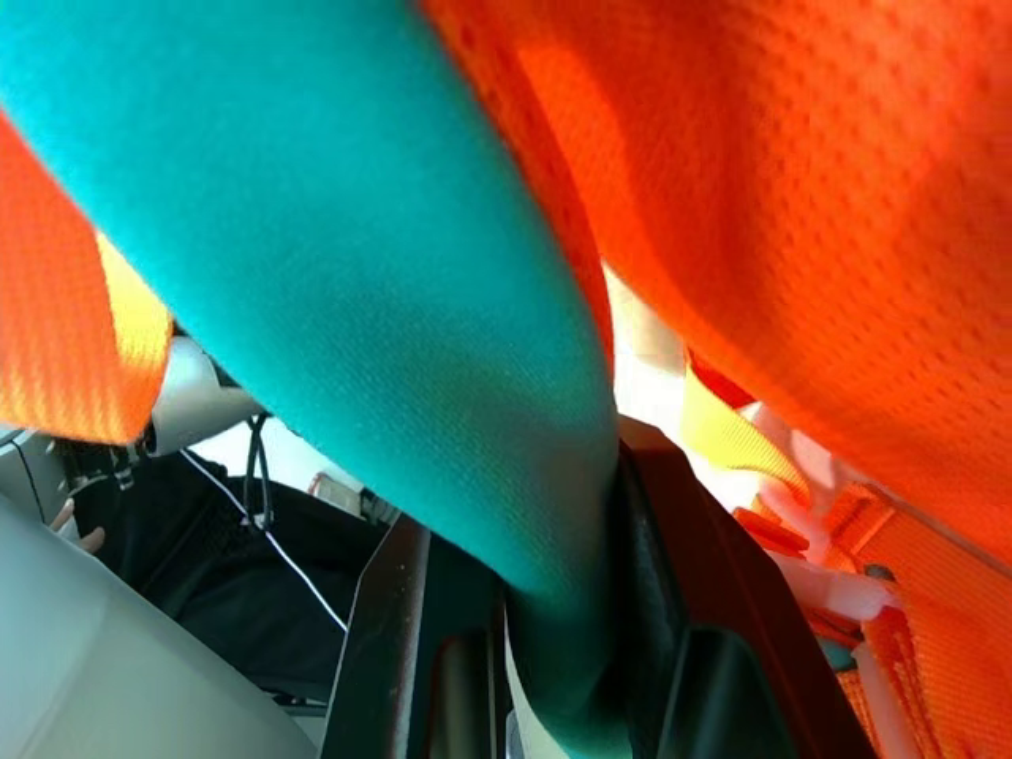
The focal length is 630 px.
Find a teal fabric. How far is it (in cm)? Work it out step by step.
Location: (396, 318)
Edges: (275, 414), (527, 196)
Span in the image = sqrt((527 - 275)**2 + (414 - 196)**2) = 333 px
True span ~ 2.9 cm
Distance from the camera = focal length * true span / span in the image = 630 * 2.9 / 333 = 5.5 cm
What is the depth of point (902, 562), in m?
0.132
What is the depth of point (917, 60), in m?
0.056
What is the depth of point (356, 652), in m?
0.057
